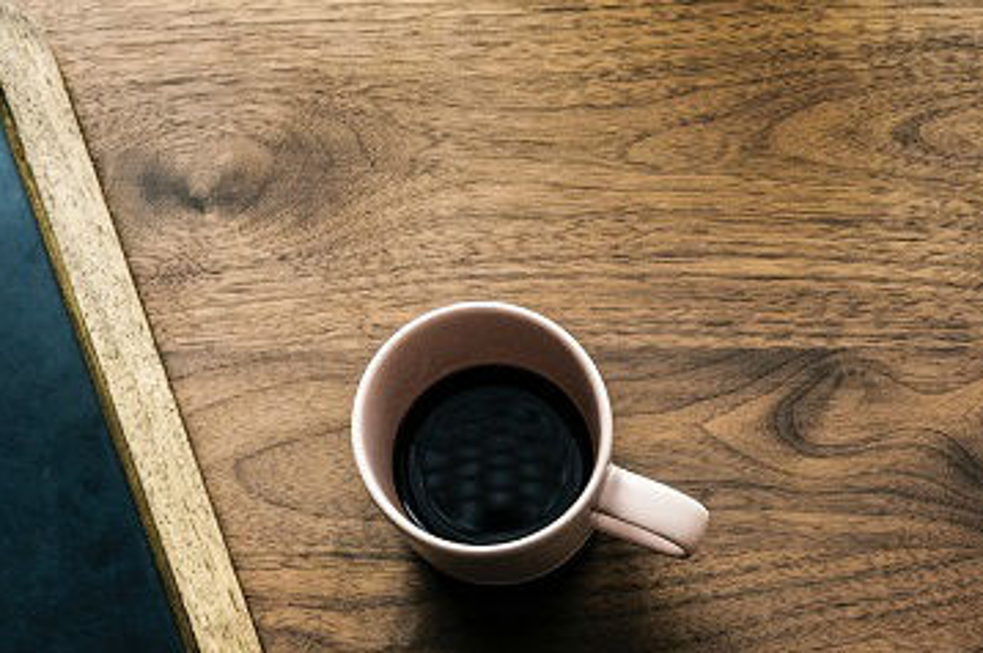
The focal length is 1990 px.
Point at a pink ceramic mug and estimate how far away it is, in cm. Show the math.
Location: (545, 360)
Edges: (377, 349), (685, 555)
Apparent size = √((685 - 377)² + (555 - 349)²) = 371 px
True size ≈ 11.3 cm
Depth = focal length · true size / apparent size = 1990 · 11.3 / 371 = 60.6 cm
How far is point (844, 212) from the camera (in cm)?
67.8
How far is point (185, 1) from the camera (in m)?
0.69
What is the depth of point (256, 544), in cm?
66.6
